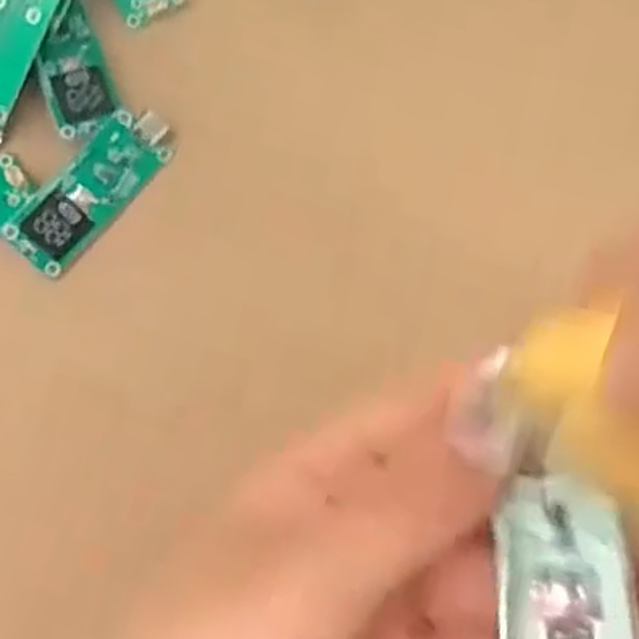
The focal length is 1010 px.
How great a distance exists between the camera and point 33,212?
10.73 inches

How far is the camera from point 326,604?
0.19 metres

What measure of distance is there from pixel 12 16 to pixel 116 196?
0.182 ft

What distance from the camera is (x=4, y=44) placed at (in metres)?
0.27

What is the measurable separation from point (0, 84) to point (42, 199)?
33 mm

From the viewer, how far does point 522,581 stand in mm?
195

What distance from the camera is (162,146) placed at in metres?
0.28

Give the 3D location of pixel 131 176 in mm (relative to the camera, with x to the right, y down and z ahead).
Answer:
(-52, -40, 278)

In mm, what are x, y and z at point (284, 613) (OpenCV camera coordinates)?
(-6, 54, 188)

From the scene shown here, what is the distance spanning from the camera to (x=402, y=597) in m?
0.22

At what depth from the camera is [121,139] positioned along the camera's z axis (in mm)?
277

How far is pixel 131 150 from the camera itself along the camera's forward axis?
0.28 meters

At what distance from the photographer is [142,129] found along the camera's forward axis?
0.28 m

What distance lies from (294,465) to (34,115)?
130mm

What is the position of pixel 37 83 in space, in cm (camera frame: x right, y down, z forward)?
(-7.8, -6.6, 27.9)
